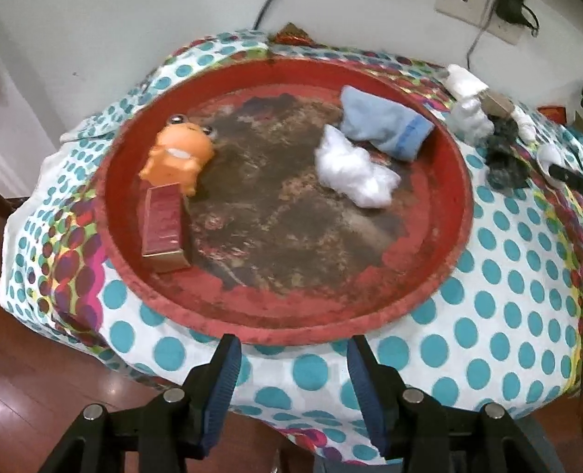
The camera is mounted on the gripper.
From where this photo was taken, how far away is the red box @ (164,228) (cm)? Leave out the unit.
18.2

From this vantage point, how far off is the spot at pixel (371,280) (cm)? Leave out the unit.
19.8

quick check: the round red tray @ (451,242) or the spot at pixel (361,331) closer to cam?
spot at pixel (361,331)

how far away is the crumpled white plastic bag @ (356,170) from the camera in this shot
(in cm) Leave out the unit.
20.7

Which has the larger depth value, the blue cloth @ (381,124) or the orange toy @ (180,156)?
blue cloth

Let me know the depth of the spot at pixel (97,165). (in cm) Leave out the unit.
39.8

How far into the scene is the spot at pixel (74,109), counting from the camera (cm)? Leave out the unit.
53.1

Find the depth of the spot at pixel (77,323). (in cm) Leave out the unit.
21.0

